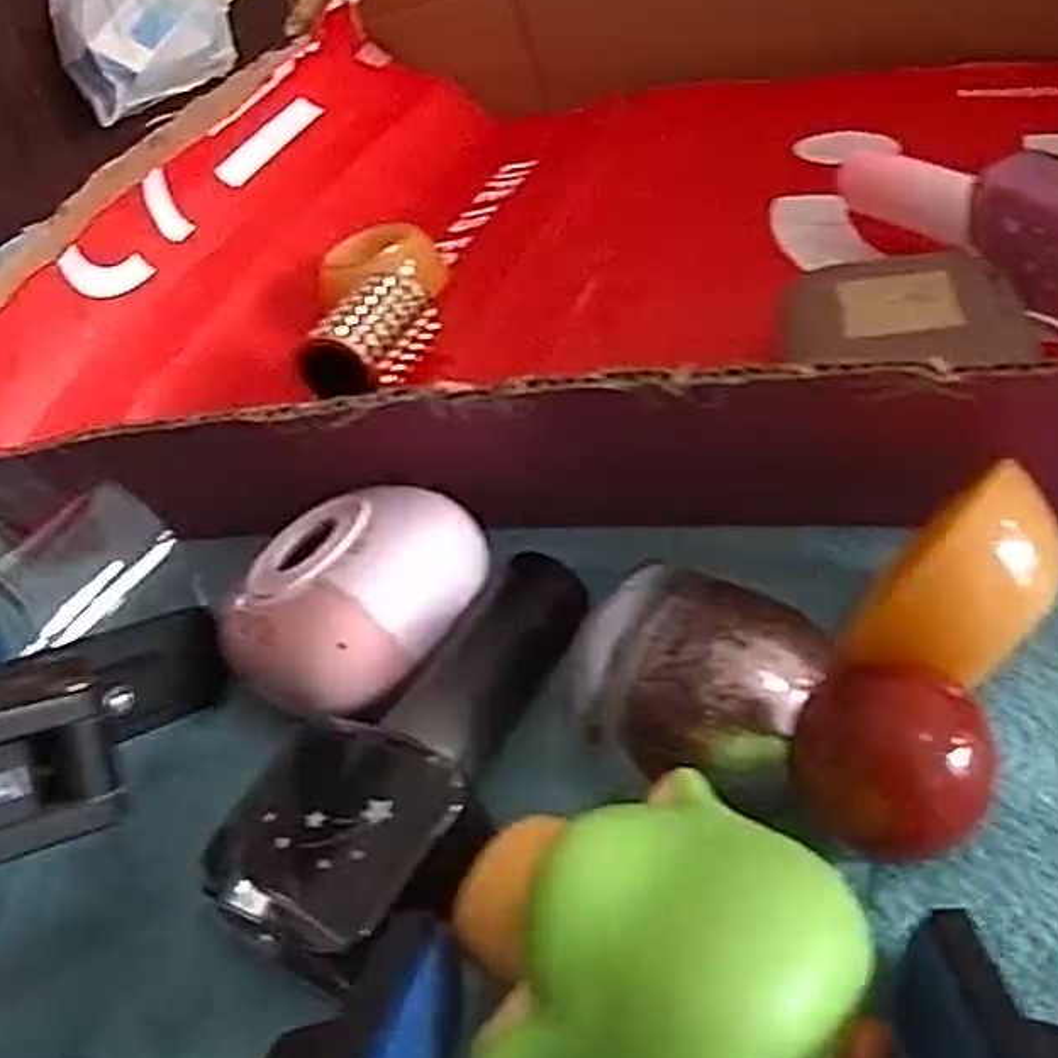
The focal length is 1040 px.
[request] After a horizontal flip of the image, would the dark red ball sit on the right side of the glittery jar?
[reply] no
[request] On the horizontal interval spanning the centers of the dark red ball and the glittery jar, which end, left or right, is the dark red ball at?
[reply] right
